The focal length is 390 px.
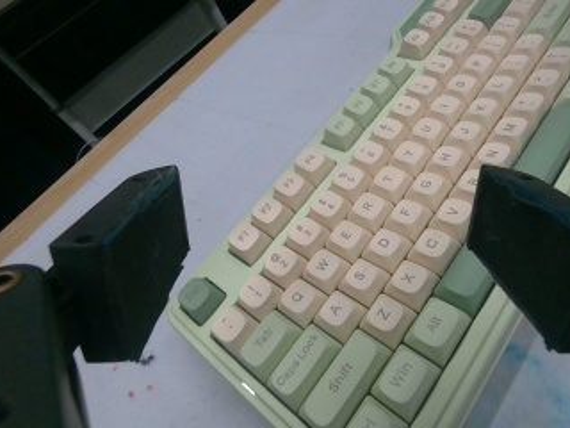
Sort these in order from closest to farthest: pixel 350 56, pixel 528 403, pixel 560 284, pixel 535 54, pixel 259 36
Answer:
pixel 560 284 < pixel 528 403 < pixel 535 54 < pixel 350 56 < pixel 259 36

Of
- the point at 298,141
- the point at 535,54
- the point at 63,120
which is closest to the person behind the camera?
the point at 535,54

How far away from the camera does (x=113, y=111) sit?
158.2 centimetres

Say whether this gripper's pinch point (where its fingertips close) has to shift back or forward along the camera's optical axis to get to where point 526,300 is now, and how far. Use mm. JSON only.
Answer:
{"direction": "back", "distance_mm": 27}

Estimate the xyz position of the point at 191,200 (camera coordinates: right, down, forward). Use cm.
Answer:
(-7.2, -1.0, 30.5)

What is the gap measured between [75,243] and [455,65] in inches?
8.90

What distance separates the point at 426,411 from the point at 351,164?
4.87 inches

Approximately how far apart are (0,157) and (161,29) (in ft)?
2.551

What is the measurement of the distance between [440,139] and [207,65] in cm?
36.4

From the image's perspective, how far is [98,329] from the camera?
75mm

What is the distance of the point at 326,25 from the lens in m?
0.386

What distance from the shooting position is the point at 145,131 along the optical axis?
0.407 metres

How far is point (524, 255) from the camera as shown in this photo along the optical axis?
80mm

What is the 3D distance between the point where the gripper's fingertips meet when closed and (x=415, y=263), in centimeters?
8.0

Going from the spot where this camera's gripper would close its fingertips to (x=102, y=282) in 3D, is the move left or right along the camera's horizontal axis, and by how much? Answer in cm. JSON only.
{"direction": "left", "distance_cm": 4.4}

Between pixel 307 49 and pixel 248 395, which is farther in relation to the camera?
pixel 307 49

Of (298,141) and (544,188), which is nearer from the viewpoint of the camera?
(544,188)

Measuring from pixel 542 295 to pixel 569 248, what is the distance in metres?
0.012

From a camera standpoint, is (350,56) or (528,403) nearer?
(528,403)

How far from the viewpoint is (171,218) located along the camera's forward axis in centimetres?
9.7

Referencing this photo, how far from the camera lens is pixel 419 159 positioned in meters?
0.195

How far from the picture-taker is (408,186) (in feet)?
0.629

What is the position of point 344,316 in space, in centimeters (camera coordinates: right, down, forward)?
(2.5, 4.3, 16.1)

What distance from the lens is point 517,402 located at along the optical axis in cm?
14.3

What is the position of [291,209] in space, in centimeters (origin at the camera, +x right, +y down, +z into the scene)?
(0.4, -0.2, 21.0)

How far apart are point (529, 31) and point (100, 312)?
0.263m

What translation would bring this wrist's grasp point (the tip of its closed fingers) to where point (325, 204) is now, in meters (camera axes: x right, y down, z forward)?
(0.009, -0.001, 0.090)
